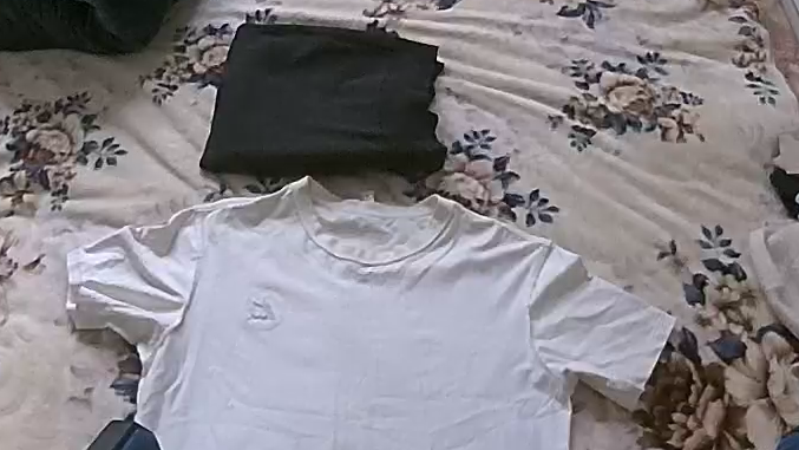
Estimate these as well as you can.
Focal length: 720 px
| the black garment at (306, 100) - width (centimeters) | 28.6 |
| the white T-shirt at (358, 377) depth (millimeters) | 732 |
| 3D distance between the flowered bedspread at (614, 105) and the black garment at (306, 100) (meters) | 0.417 |
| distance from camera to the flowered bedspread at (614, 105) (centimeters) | 98.1 |
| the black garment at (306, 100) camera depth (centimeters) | 91.7 |
